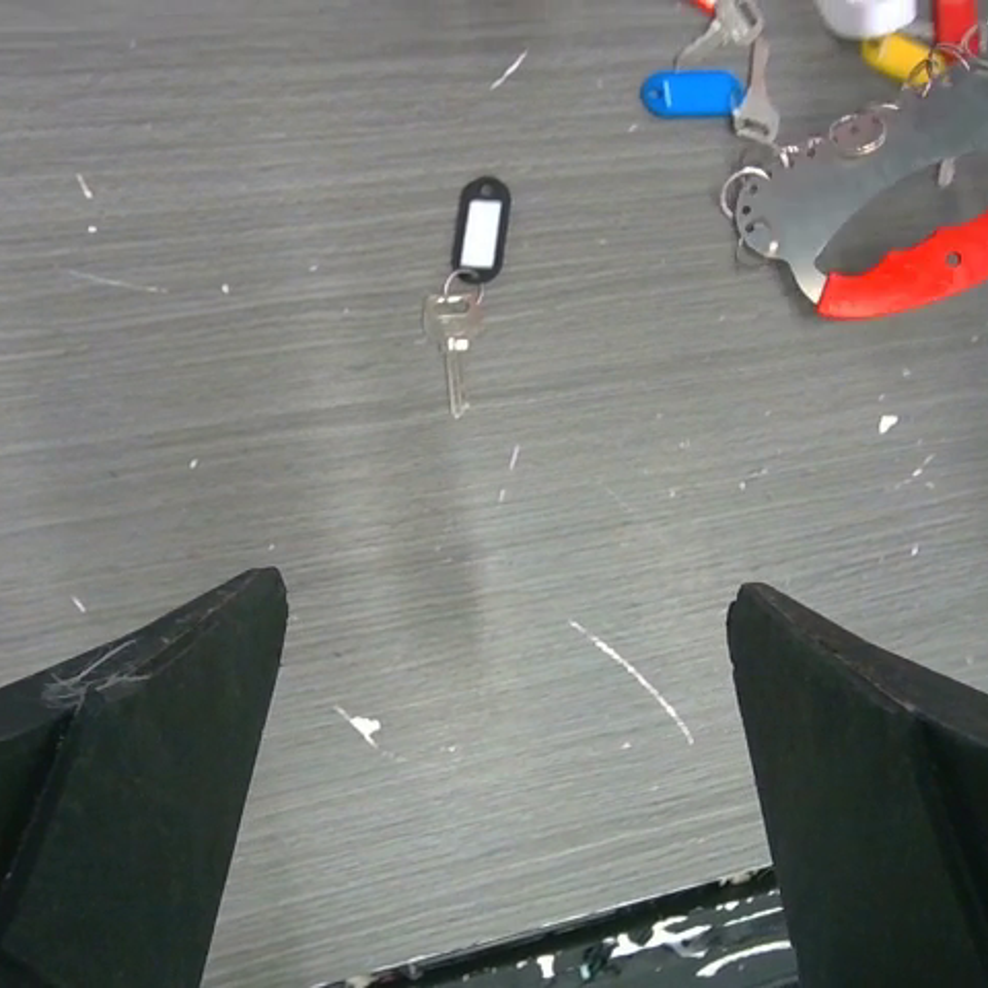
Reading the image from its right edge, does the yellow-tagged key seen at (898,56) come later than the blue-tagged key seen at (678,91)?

no

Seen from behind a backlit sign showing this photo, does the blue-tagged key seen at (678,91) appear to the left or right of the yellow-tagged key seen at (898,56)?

right

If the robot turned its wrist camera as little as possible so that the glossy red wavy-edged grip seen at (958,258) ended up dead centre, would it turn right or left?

right

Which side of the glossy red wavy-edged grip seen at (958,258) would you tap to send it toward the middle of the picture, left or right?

right

